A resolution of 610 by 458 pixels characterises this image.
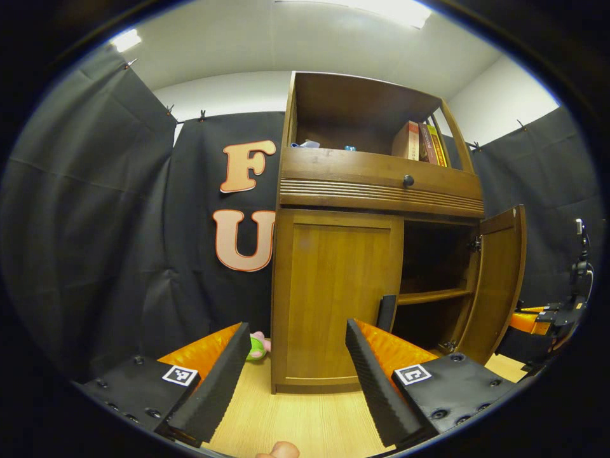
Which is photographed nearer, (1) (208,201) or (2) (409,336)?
(2) (409,336)

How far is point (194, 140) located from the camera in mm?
974

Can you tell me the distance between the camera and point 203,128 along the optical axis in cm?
100.3

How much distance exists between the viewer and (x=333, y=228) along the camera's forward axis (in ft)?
1.36

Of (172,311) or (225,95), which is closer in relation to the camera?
(172,311)

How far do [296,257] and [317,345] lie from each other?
0.24m

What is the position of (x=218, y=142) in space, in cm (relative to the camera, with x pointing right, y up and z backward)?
(-48.9, 56.6, -98.8)

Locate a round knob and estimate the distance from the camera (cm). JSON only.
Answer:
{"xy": [408, 180], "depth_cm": 40.6}

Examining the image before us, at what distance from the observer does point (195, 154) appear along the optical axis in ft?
3.16

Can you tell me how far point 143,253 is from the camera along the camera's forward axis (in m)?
0.67

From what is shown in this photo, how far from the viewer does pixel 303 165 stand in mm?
427

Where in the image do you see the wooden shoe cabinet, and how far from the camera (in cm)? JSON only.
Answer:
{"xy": [373, 254], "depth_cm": 41.7}

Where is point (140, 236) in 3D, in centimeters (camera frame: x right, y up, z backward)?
(-70.6, -3.7, -66.3)

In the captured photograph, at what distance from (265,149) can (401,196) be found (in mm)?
797

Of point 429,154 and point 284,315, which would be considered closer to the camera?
point 284,315

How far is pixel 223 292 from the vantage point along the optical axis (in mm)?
923

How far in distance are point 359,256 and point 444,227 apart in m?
0.32

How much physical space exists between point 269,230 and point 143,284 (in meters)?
0.65

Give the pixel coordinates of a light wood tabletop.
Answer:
[297,420]

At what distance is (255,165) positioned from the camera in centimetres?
95.9
